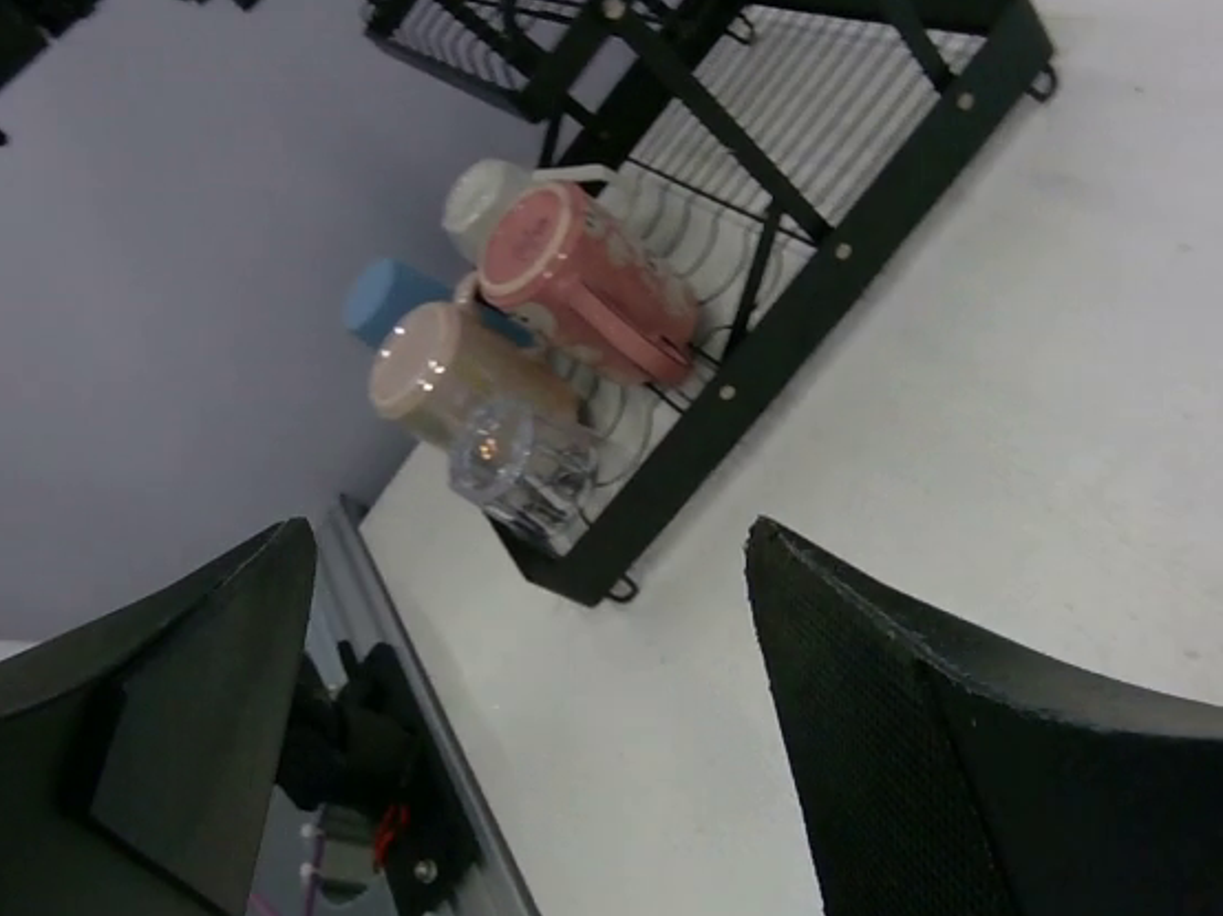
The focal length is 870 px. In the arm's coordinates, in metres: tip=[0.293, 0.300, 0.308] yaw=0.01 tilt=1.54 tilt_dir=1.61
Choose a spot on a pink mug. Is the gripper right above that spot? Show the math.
Pink mug: at (564, 268)
Where the gripper would land: (1085, 812)
Gap right in the picture ~ -0.129 m
Gap up in the picture ~ 0.279 m
Picture right, in the arm's axes = (cos(yaw), sin(yaw)) = (cos(0.01), sin(0.01)) = (1.000, 0.010)
Picture up, in the arm's axes = (-sin(yaw), cos(yaw)) = (-0.010, 1.000)
Move = gap right * picture right + gap up * picture up = -0.129 * (1.000, 0.010) + 0.279 * (-0.010, 1.000) = (-0.132, 0.278) m
Goal = tip + move = (0.293, 0.300) + (-0.132, 0.278) = (0.161, 0.578) m
Distance to move = sqrt((-0.132)**2 + 0.278**2) = 0.308 m
Lined up (within 0.02 m)? 0.308 >= 0.02, so no
